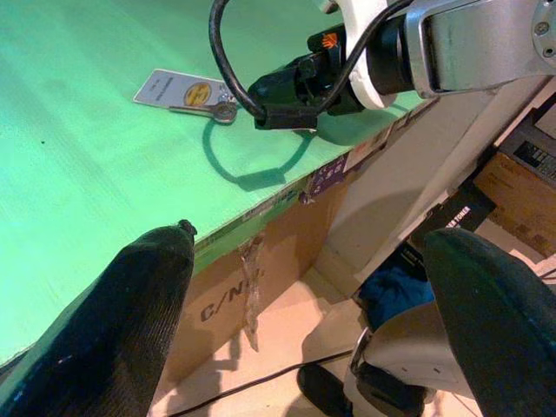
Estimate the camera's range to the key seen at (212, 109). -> Depth: 11.8 inches.
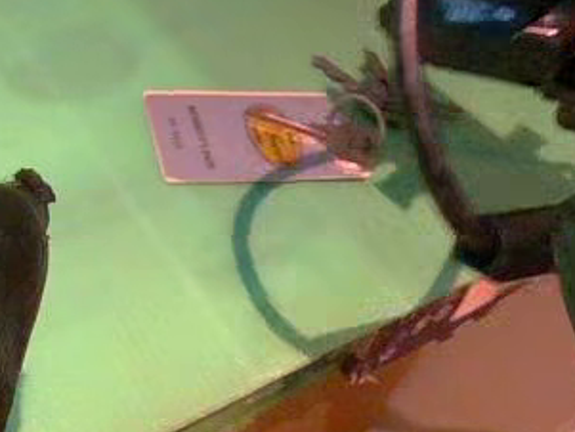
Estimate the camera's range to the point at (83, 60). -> Depth: 12.7 inches.
